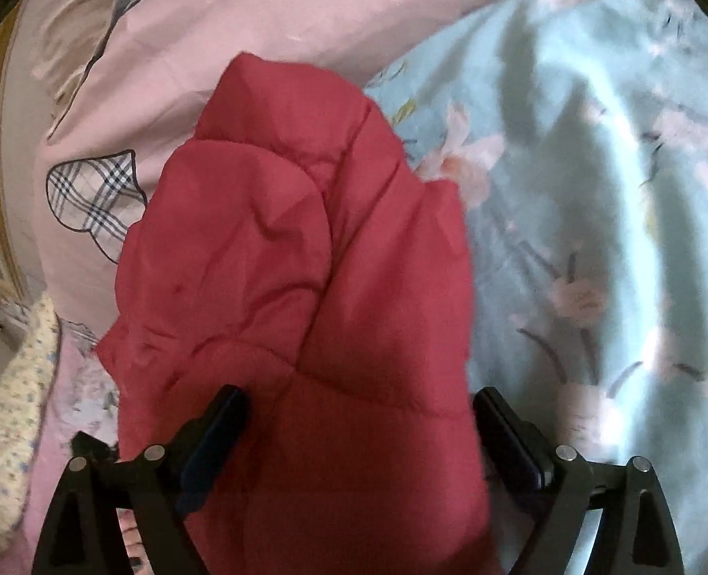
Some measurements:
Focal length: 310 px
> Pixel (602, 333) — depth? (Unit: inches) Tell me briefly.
From the lens, pixel (602, 333) is about 3in away.
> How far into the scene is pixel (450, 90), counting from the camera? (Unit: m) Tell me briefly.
The depth of pixel (450, 90) is 0.15m.
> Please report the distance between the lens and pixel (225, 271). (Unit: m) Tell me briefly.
The z-distance from the camera to pixel (225, 271) is 0.12m.
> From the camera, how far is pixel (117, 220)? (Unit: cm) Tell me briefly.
In camera coordinates, pixel (117, 220) has a depth of 30cm.
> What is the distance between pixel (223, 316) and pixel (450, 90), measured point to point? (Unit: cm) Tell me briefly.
The segment joining pixel (223, 316) and pixel (450, 90) has a length of 17cm.
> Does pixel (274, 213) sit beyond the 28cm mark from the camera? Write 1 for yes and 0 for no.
0
